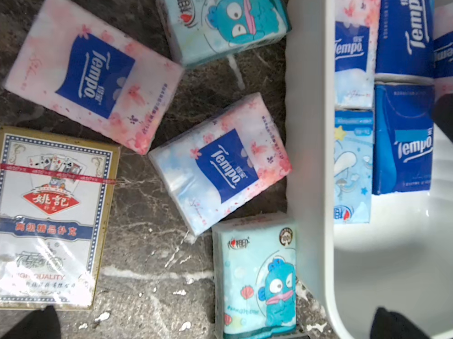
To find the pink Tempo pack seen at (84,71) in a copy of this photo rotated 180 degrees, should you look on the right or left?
right

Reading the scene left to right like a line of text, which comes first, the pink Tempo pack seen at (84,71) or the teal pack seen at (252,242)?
the pink Tempo pack

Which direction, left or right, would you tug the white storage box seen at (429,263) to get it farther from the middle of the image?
right

